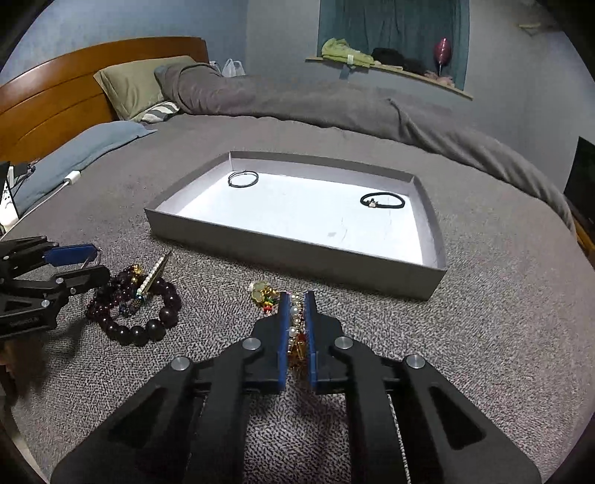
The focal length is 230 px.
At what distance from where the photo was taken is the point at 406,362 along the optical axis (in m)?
0.07

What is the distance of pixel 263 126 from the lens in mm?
595

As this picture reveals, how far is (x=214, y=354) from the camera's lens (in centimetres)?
12.9

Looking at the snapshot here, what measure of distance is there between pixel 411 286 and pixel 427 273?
1.8 cm

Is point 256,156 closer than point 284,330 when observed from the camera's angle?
No

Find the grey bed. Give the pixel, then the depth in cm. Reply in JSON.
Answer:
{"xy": [465, 335], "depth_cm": 13.2}

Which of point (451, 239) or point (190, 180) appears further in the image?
point (190, 180)

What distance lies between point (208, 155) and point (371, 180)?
12.44 inches

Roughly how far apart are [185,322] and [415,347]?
0.16m

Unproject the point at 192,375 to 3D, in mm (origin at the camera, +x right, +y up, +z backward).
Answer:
(-35, -44, -63)

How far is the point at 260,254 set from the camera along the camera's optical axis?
0.18 metres

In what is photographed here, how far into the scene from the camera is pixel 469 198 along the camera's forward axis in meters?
0.32

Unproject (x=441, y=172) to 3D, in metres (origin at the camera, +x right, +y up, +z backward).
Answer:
(0.318, 0.155, -0.406)

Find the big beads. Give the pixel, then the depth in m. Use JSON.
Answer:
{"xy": [149, 328], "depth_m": 0.128}

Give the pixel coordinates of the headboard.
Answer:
(56, 101)

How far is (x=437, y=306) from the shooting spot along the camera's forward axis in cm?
15.7

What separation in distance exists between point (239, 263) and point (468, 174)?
22.27 inches

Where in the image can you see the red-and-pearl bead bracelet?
[296, 328]

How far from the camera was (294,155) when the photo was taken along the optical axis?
0.32 m

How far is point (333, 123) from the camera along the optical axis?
1.994 feet

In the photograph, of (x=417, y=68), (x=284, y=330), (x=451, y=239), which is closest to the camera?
(x=284, y=330)
